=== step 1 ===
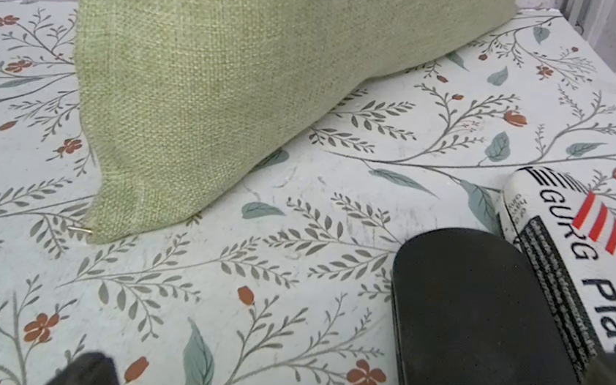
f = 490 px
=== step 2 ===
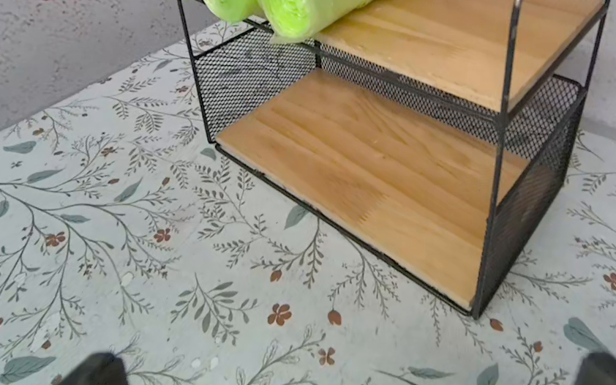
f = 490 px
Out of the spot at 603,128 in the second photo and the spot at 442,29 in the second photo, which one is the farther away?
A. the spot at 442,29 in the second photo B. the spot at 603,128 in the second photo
B.
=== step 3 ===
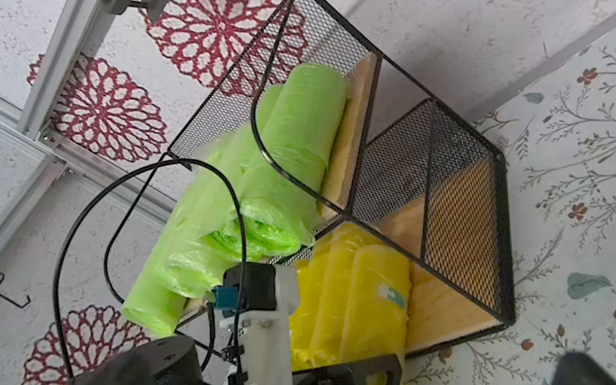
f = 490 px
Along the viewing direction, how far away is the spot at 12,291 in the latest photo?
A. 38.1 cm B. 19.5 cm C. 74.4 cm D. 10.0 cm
C.
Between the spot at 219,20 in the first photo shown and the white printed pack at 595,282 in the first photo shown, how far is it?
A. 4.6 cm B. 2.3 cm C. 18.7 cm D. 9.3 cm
C.
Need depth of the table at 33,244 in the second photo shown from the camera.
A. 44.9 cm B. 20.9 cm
A.
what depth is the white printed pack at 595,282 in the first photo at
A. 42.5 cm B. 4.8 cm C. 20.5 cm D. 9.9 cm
C.
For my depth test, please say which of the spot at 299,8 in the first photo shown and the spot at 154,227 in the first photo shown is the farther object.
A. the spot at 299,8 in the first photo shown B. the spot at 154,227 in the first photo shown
B.
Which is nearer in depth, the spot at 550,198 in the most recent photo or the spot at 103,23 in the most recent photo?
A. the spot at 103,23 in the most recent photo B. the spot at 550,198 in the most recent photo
B.
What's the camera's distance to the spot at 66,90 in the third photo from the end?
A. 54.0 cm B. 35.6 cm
B.
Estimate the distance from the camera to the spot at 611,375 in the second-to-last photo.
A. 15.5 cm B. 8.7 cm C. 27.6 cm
B.
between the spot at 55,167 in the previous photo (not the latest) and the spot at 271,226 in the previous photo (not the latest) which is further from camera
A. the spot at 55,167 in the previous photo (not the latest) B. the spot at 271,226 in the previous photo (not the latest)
A.
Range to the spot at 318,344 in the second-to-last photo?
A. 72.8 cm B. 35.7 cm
B.
